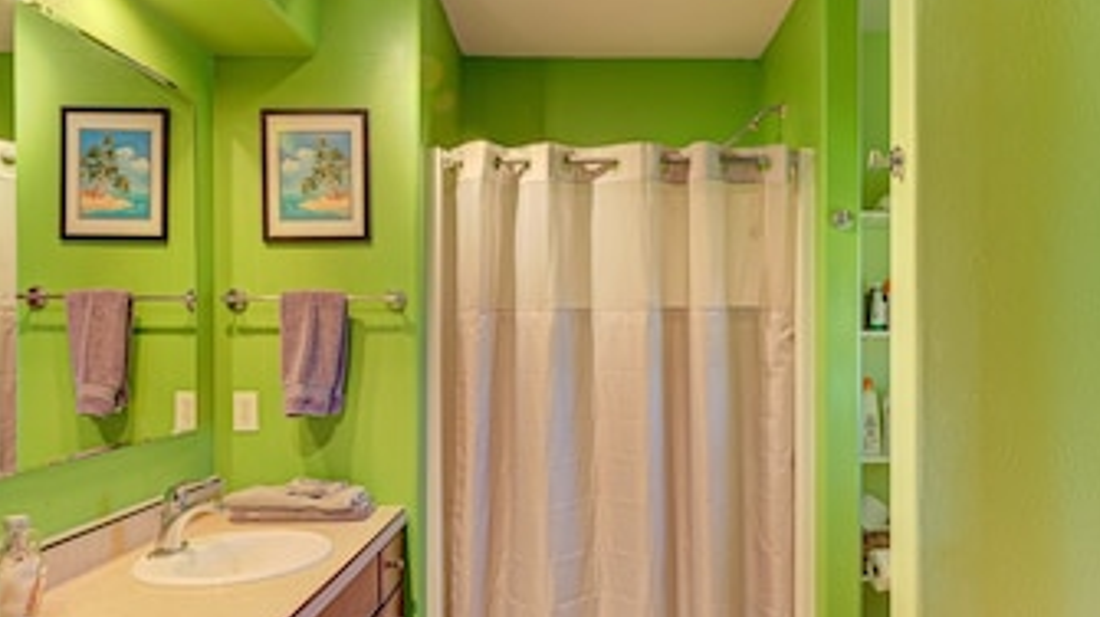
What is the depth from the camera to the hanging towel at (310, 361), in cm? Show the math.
Edge pixels: (314, 290), (314, 418)
Real size across the view ≈ 36.7 cm
Size in pixels = 418 - 290 = 128 px
Focal length ≈ 830 px
Depth = focal length * real size / size in pixels = 830 * 36.7 / 128 = 238.0 cm
